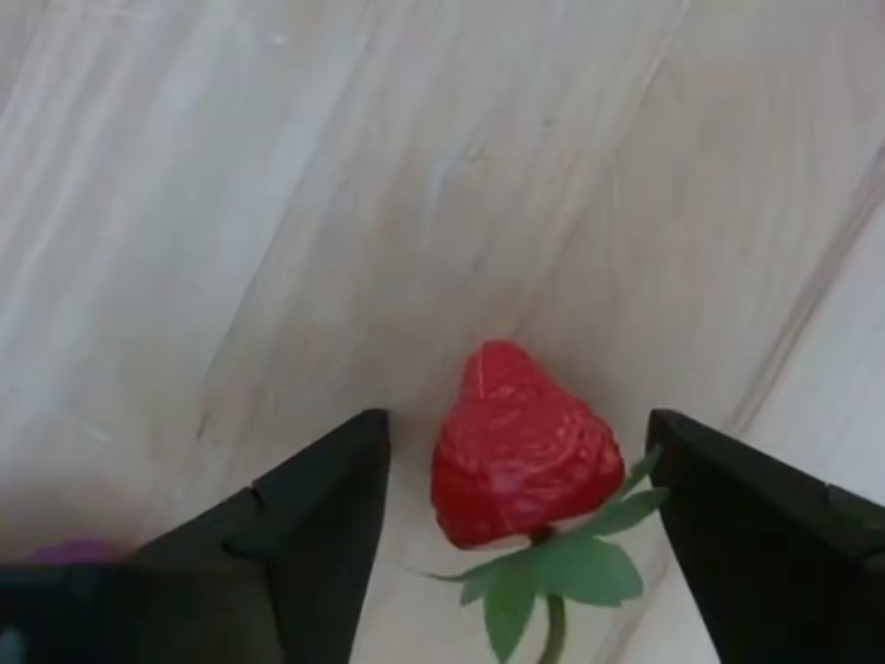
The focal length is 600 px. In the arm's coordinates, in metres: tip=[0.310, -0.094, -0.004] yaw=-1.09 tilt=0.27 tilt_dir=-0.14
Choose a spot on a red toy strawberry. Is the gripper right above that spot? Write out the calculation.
Red toy strawberry: at (522, 469)
Going straight down, the gripper lands at: (522, 441)
Offset right in the image ≈ -0.005 m
Offset up in the image ≈ 0.003 m
Image right, in the arm's axes = (cos(yaw), sin(yaw)) = (cos(-1.09), sin(-1.09)) = (0.462, -0.887)
Image up, in the arm's axes = (-sin(yaw), cos(yaw)) = (0.887, 0.462)
Move = offset right × image right + offset up × image up = -0.005 × (0.462, -0.887) + 0.003 × (0.887, 0.462) = (0.000, 0.006) m
Goal = tip + move = (0.310, -0.094) + (0.000, 0.006) = (0.310, -0.088) m
Distance to move = √(0.000² + 0.006²) = 0.006 m
Lined up (within 0.02 m)? 0.006 < 0.02, so yes
